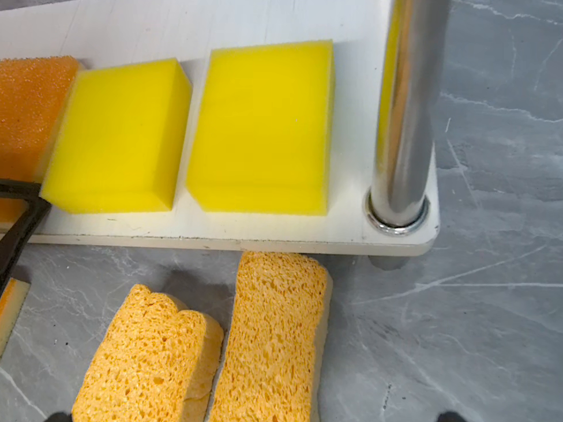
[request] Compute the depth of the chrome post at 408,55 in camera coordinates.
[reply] approx. 10.1 cm
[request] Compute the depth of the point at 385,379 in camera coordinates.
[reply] approx. 23.0 cm
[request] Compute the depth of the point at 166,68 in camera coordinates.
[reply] approx. 23.1 cm
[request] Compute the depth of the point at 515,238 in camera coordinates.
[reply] approx. 24.8 cm
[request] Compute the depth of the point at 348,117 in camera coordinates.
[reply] approx. 22.6 cm
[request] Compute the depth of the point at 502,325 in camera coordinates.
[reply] approx. 23.1 cm
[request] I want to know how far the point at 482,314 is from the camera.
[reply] approx. 23.5 cm
